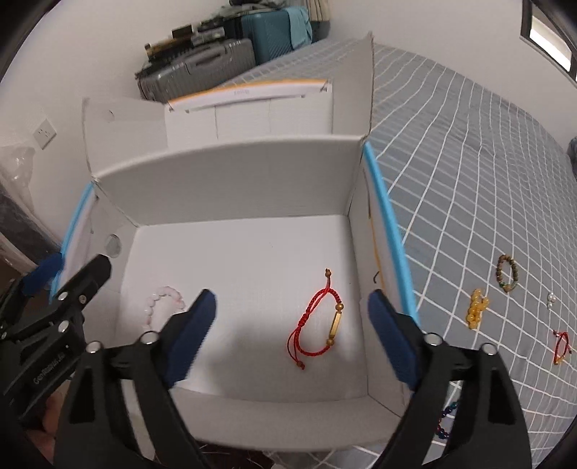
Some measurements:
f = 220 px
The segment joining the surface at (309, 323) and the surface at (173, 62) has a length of 89 centimeters.
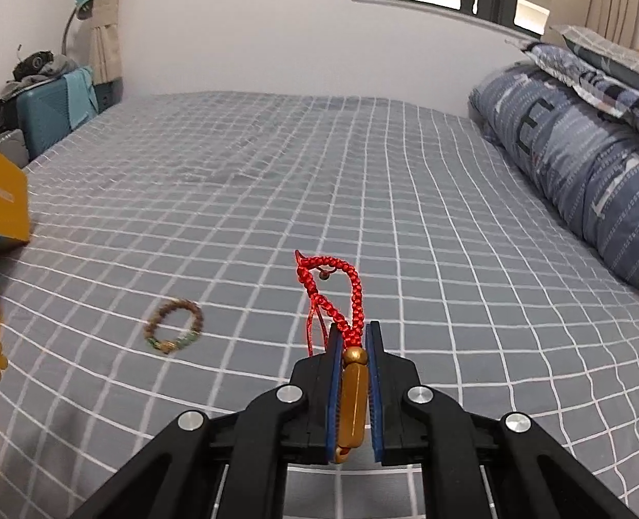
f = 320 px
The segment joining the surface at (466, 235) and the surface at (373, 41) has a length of 81 centimeters.
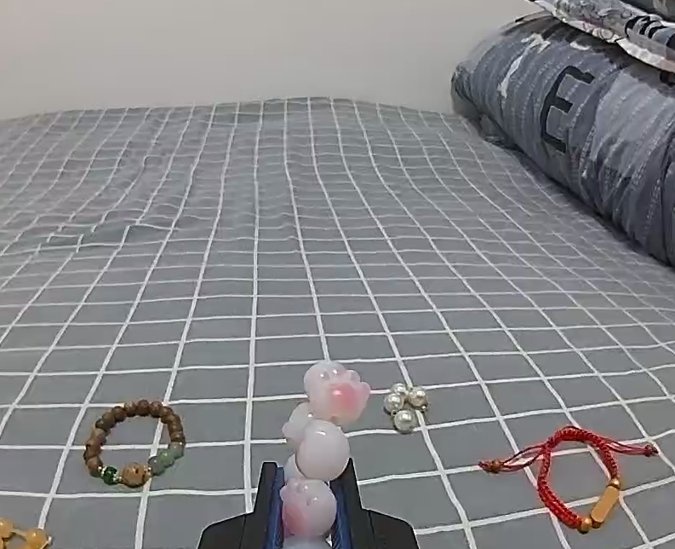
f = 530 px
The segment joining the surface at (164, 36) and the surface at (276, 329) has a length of 91 centimeters.
